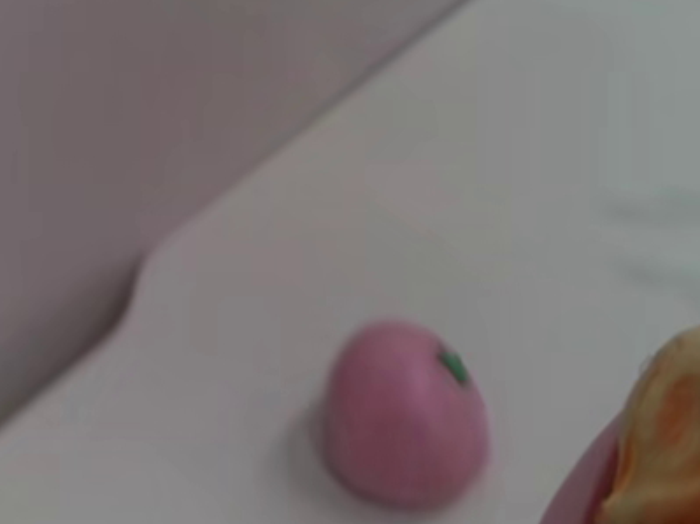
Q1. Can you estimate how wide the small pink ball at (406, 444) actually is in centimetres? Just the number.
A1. 6.0

